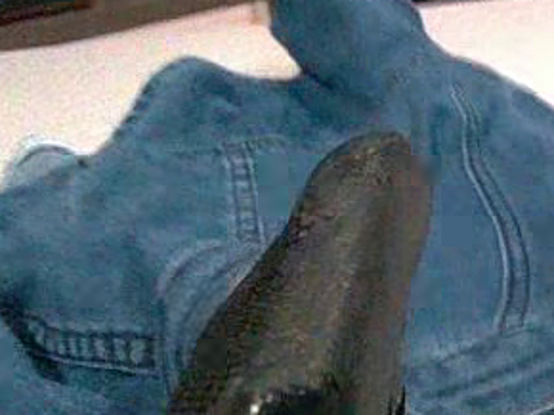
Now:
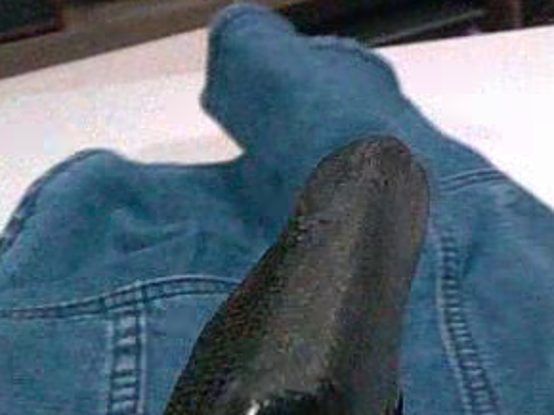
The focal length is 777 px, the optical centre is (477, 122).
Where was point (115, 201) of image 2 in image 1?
[213, 90]
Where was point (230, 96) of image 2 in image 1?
[294, 24]
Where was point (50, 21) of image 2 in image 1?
out of view
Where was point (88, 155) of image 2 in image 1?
[189, 60]
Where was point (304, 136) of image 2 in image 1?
[360, 45]
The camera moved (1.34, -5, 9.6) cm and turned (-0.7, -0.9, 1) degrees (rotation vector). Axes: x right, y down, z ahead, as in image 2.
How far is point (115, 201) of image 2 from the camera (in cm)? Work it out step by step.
Same point in image 1: (213, 90)
Lens distortion: small
Without the rotation = (213, 90) rotated by (0.7, 0.9, -1) degrees = (226, 85)
Shift in y = 85 - 201 = -116 px
Pixels from centre = 85 - 122 = -37 px
Depth = (focal length * move down - pixels from centre * move ahead) / shift = (777 * (-5) - (-37) * 9.6) / (-116) = (-3885 - (-355.2)) / (-116) = -3529.8 / (-116) = 30.4 cm
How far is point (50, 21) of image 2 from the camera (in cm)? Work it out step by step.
Same point in image 1: out of view, so can't triangulate
Estimated depth ≈ 108.7 cm
